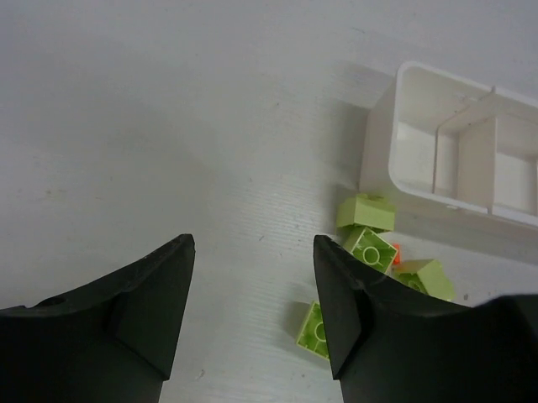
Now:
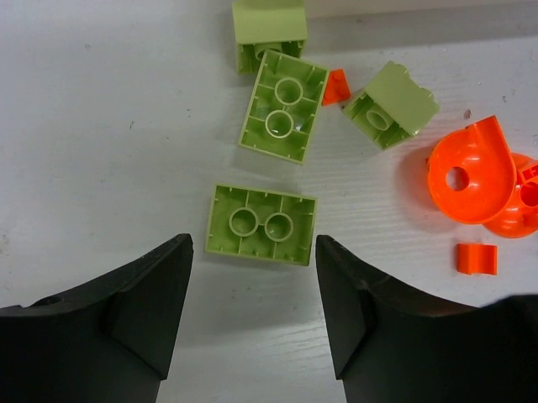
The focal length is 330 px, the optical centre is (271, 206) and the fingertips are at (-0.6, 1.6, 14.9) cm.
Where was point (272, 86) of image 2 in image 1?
[362, 249]
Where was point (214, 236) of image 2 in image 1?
[304, 336]
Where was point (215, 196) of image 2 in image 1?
[312, 310]
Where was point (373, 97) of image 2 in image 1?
[418, 275]
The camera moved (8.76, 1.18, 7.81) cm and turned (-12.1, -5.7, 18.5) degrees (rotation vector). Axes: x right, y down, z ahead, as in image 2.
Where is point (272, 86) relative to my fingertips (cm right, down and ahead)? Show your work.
Same point in image 1: (362, 249)
Lens distortion: small
With the camera's turn undone = (362, 249) rotated by (12.1, 5.7, -18.5) degrees = (396, 143)
Shift in x = 396 - 272 = 124 px
Pixels from centre = 396 - 271 = 125 px
Depth = (focal length * move right - pixels from centre * move ahead) / shift = (330 * 8.76 - 125 * 7.81) / 124 = (2890.8 - 976.25) / 124 = 1914.55 / 124 = 15.4 cm
Right of the camera = (x - centre x) * depth / focal length = (272 - 271) * 15.4 / 330 = 0.0 cm
Down from the camera = (y - centre y) * depth / focal length = (86 - 206) * 15.4 / 330 = -5.6 cm
From the fingertips = (right, down, depth) - fingertips = (0.0, -5.6, 15.4) - (-0.6, 1.6, 14.9) = (0.6, -7.2, 0.5) cm
Would the fingertips close on that exact spot? no
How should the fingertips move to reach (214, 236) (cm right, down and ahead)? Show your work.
Same point in image 1: (304, 336)
Lens distortion: small
With the camera's turn undone = (304, 336) rotated by (12.1, 5.7, -18.5) degrees = (362, 242)
Shift in x = 362 - 214 = 148 px
Pixels from centre = 362 - 271 = 91 px
Depth = (focal length * move right - pixels from centre * move ahead) / shift = (330 * 8.76 - 91 * 7.81) / 148 = (2890.8 - 710.71) / 148 = 2180.09 / 148 = 14.7 cm
Right of the camera = (x - centre x) * depth / focal length = (214 - 271) * 14.7 / 330 = -2.5 cm
Down from the camera = (y - centre y) * depth / focal length = (236 - 206) * 14.7 / 330 = 1.3 cm
From the fingertips = (right, down, depth) - fingertips = (-2.5, 1.3, 14.7) - (-0.6, 1.6, 14.9) = (-1.9, -0.3, -0.2) cm
Would the fingertips close on that exact spot? yes
